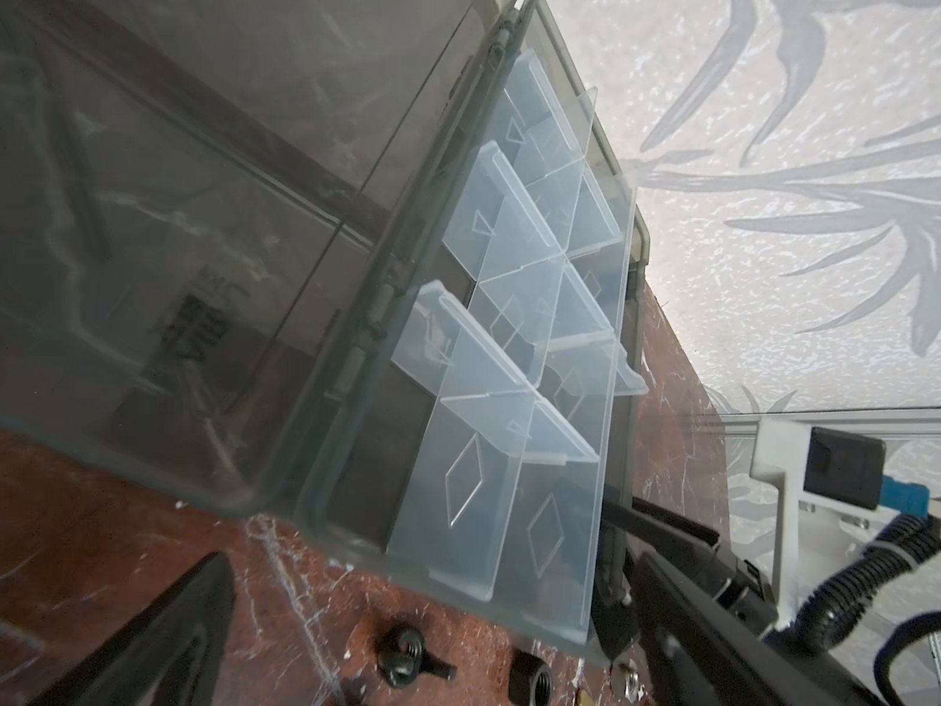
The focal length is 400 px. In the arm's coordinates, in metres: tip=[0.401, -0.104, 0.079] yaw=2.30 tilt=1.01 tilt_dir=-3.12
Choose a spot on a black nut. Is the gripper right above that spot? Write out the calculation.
Black nut: at (530, 678)
Spot straight below the gripper: (292, 540)
Offset right in the picture ≈ 0.134 m
Offset up in the picture ≈ -0.081 m
Picture right, in the arm's axes = (cos(yaw), sin(yaw)) = (cos(2.30), sin(2.30)) = (-0.666, 0.746)
Picture up, in the arm's axes = (-sin(yaw), cos(yaw)) = (-0.746, -0.666)
Move = offset right × picture right + offset up × picture up = 0.134 × (-0.666, 0.746) + (-0.081) × (-0.746, -0.666) = (-0.029, 0.154) m
Target = tip + move = (0.401, -0.104) + (-0.029, 0.154) = (0.372, 0.050) m
Distance to move = √((-0.029)² + 0.154²) = 0.157 m
Lined up (within 0.02 m)? 0.157 ≥ 0.02, so no
